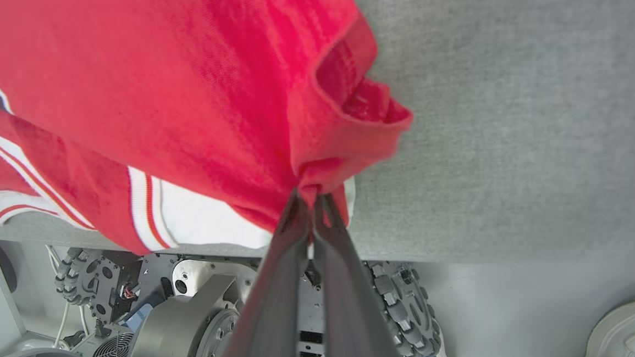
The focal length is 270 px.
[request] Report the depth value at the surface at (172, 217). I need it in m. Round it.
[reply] 0.14 meters
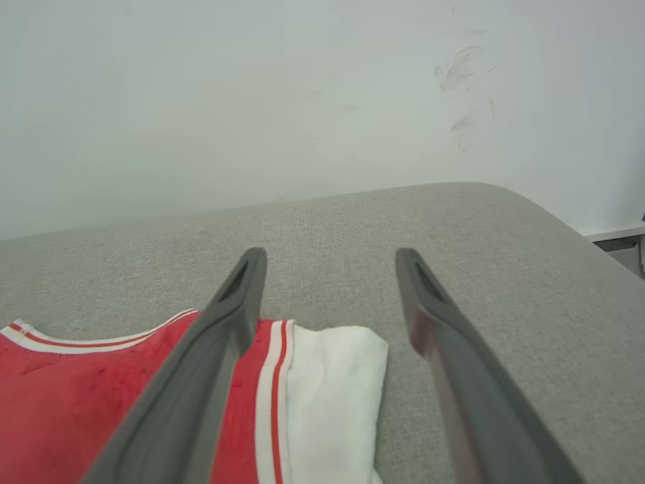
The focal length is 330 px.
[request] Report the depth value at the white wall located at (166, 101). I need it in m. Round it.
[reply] 0.51 meters
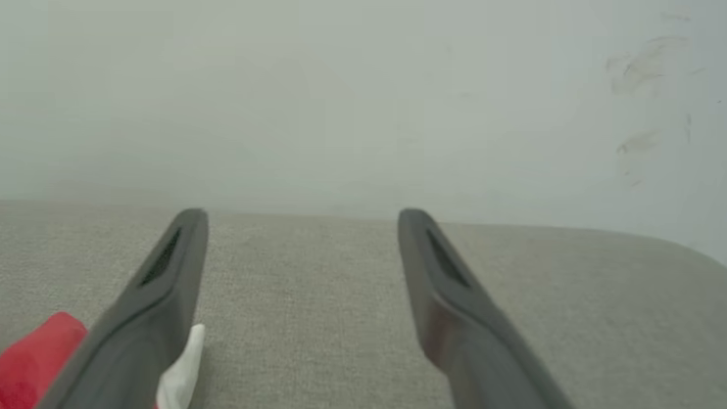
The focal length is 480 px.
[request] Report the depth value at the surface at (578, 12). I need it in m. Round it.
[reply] 0.53 meters
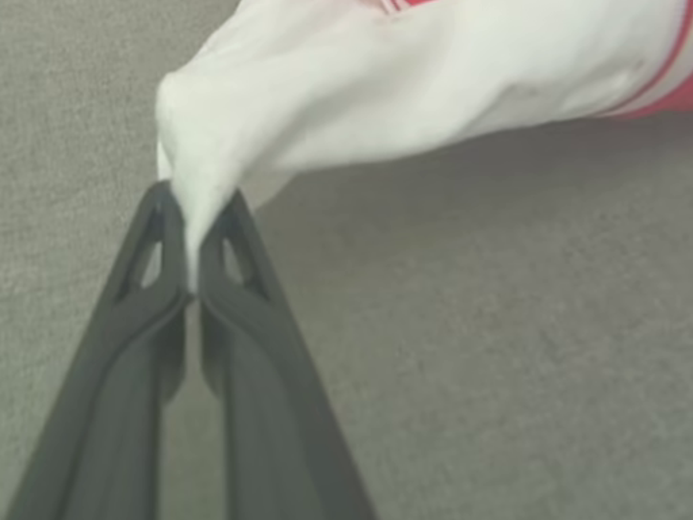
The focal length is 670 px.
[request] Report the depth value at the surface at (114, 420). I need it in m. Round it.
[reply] 0.06 meters
